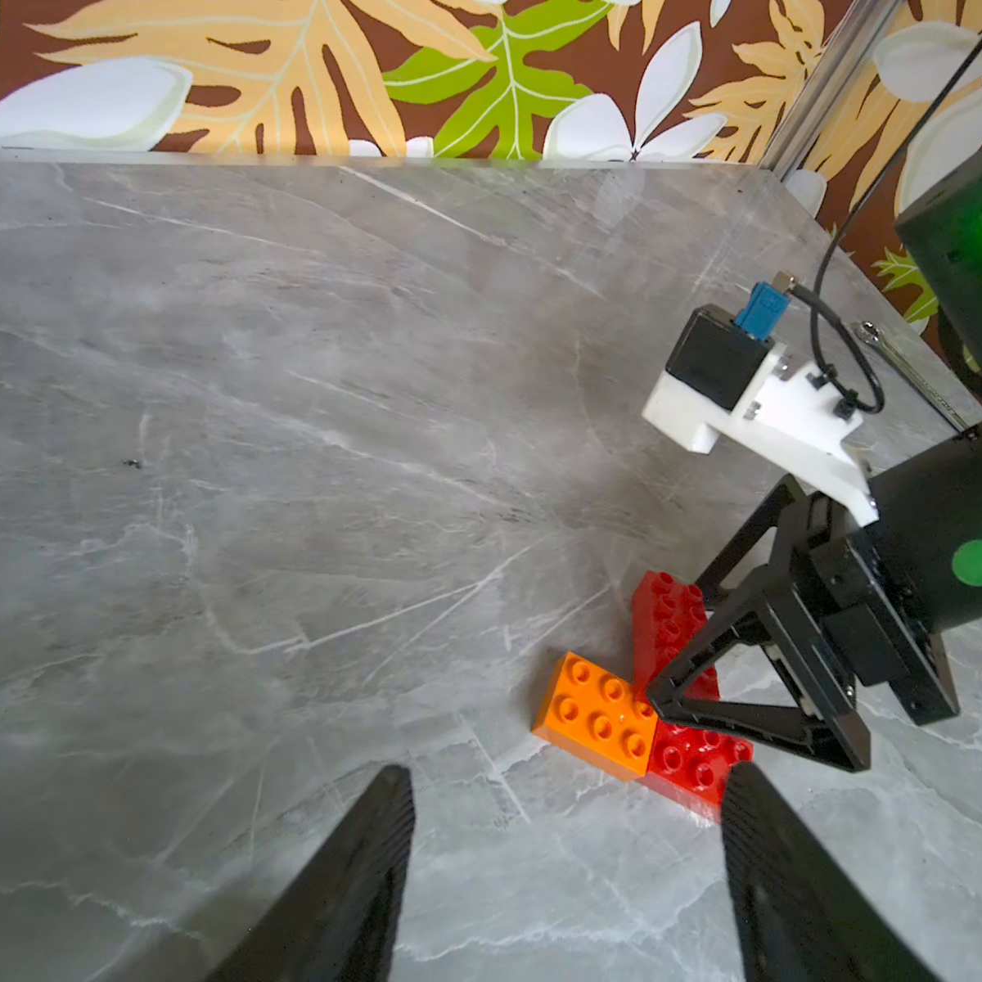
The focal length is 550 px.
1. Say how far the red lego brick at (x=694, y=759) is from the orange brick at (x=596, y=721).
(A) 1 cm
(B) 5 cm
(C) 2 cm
B
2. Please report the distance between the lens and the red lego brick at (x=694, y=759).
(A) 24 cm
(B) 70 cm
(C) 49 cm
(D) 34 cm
A
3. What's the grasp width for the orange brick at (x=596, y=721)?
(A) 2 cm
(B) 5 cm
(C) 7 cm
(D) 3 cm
B
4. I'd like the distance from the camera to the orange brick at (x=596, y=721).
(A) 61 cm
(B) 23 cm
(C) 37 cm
B
